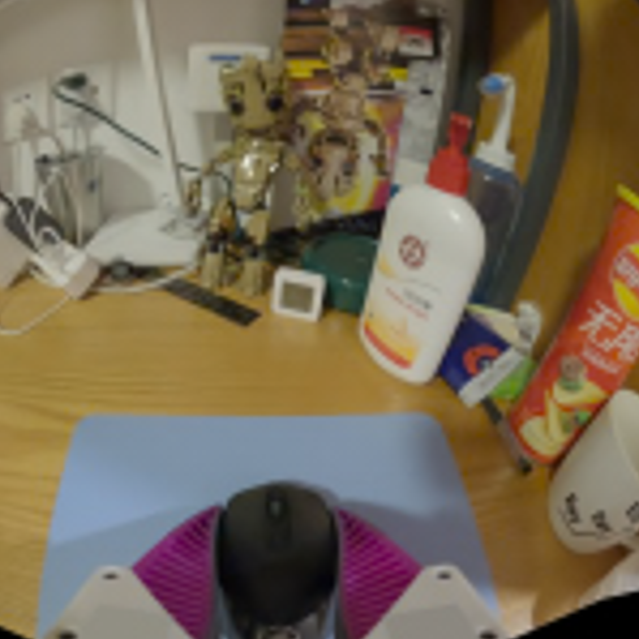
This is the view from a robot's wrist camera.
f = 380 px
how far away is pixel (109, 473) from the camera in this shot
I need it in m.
0.191
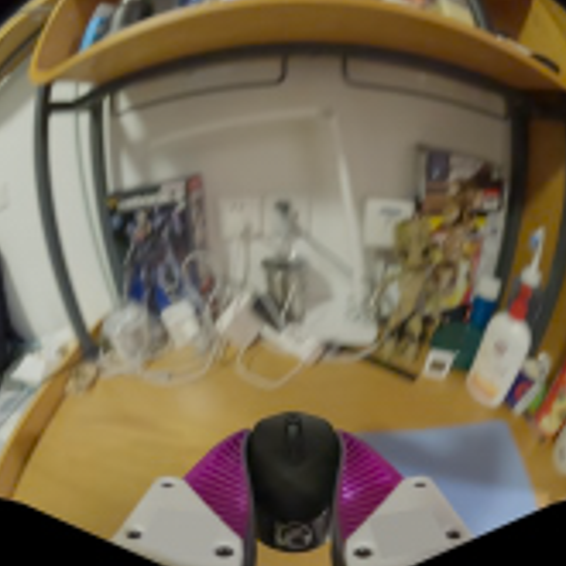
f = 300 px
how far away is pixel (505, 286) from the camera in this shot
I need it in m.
0.550
